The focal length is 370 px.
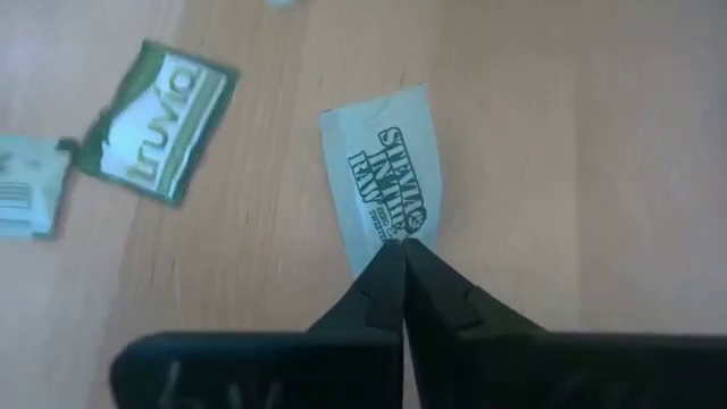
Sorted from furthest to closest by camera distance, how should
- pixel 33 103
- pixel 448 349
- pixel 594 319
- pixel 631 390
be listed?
pixel 33 103
pixel 594 319
pixel 448 349
pixel 631 390

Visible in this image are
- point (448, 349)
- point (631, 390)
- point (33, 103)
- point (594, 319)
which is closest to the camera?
point (631, 390)

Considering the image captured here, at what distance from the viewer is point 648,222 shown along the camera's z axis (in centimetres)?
11.2

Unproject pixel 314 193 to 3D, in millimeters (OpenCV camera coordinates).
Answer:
(-16, -3, 116)

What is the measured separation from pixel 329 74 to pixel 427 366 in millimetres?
96

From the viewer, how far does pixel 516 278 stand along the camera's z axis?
0.356 ft

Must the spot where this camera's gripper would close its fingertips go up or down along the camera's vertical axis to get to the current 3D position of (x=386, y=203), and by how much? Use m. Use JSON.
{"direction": "up", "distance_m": 0.019}

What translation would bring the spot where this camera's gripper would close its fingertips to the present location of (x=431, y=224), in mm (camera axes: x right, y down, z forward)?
(9, -12, 1)

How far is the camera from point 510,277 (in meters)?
0.108

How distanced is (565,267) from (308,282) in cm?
7.7

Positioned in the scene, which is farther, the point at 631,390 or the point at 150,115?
the point at 150,115

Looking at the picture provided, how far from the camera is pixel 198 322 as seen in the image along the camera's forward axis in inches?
4.22

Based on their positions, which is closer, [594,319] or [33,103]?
[594,319]

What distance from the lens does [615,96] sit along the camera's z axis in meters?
0.122

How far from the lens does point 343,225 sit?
112mm

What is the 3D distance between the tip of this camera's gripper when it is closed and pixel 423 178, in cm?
2.7

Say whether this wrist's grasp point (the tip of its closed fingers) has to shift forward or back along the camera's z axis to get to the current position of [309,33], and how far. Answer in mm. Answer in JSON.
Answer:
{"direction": "forward", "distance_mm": 21}

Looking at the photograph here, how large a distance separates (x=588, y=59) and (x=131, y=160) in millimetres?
158

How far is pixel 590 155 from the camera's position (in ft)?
0.384

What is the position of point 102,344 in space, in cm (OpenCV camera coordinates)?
(-7.6, 4.1, 10.6)

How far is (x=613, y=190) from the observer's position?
0.114 meters

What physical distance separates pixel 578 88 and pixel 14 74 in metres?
0.197

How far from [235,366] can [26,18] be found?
0.174m

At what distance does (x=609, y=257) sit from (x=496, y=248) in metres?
0.034

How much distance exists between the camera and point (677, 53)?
0.410ft

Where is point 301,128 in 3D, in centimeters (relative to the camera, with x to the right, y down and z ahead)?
(-2.1, -2.5, 12.2)

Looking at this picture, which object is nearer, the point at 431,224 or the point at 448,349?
the point at 448,349
